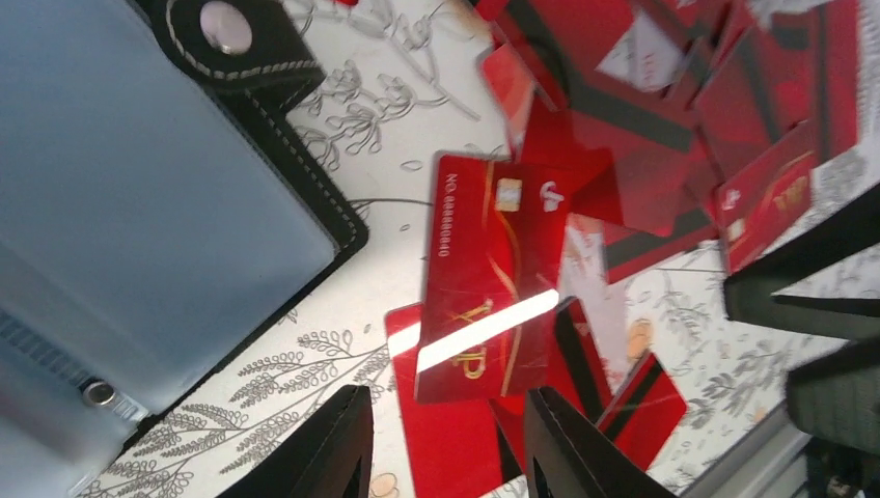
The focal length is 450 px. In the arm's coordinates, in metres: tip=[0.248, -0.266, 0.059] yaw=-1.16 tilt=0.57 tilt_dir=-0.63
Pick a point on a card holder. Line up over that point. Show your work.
Card holder: at (135, 208)
Where the gripper would land: (366, 332)
Error right in the image: about -0.056 m
Error up in the image: about 0.043 m
Image right, in the arm's axes = (cos(yaw), sin(yaw)) = (cos(-1.16), sin(-1.16)) = (0.399, -0.917)
Image up, in the arm's axes = (-sin(yaw), cos(yaw)) = (0.917, 0.399)
Move = error right * image right + error up * image up = -0.056 * (0.399, -0.917) + 0.043 * (0.917, 0.399) = (0.017, 0.069) m
Target = tip + move = (0.248, -0.266) + (0.017, 0.069) = (0.265, -0.197) m
Distance to move = sqrt(0.017^2 + 0.069^2) = 0.071 m
Already lined up (within 0.02 m)? 0.071 >= 0.02, so no
